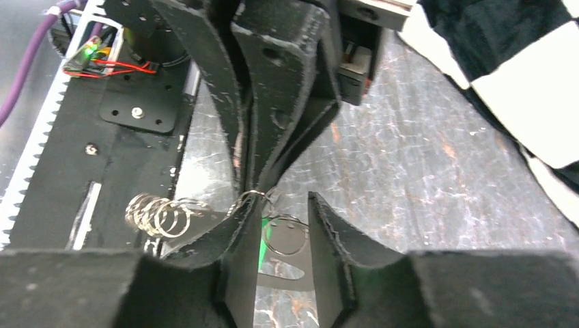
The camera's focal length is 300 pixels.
**fingertips—the black-and-white checked cushion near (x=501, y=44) distance? Round it. Tell me briefly.**
41 centimeters, roughly.

